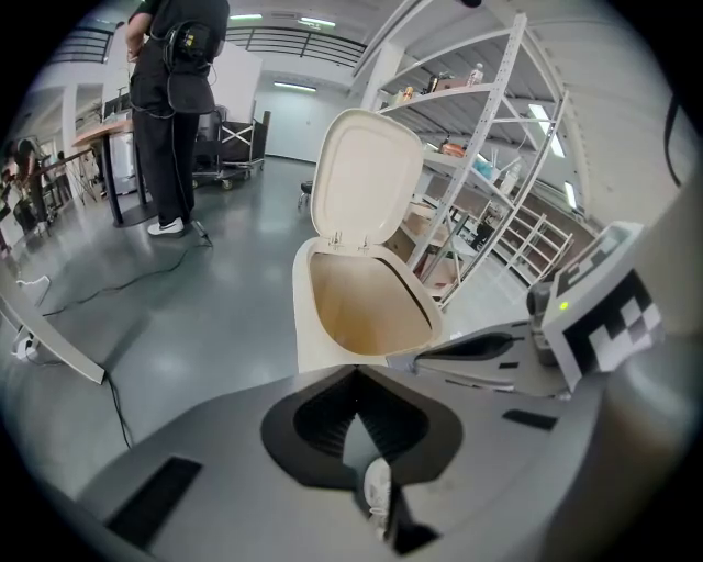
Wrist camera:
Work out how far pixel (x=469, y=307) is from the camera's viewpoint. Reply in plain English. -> That's 157.9 cm.
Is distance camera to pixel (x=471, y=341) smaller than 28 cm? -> yes
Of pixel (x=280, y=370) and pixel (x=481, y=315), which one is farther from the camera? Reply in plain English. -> That's pixel (x=481, y=315).
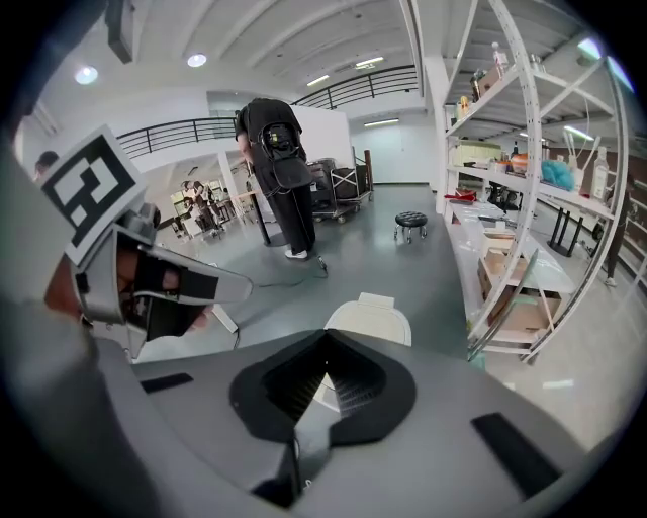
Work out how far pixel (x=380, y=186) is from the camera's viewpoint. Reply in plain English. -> That's 499.1 cm.
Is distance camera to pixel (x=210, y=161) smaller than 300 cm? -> no
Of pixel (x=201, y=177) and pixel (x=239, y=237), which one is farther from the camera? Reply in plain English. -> That's pixel (x=201, y=177).
